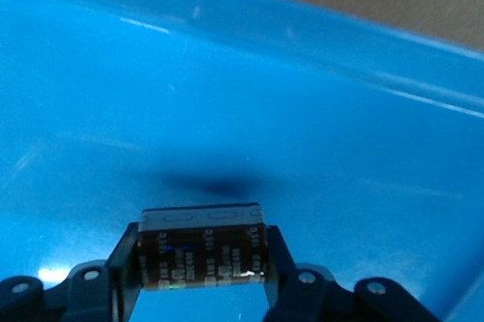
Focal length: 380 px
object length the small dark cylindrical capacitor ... 4.7 cm
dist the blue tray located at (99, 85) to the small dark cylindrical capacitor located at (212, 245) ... 7.5 cm
